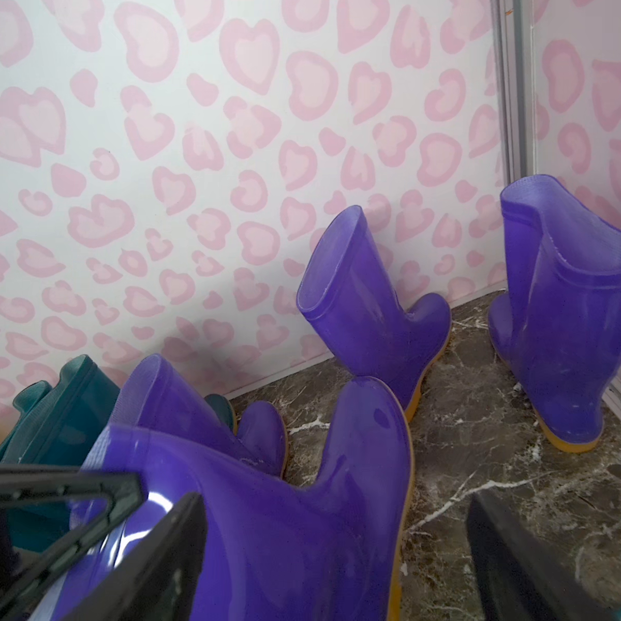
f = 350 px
How far must the jaws travel forward to reach the level of the corner purple boot at (386, 341) in inches? Tell me briefly.
12.8 inches ahead.
Tell me which way, left or right, the TCP should go for the corner purple boot at (386, 341). Tell me briefly.
Easy: right.
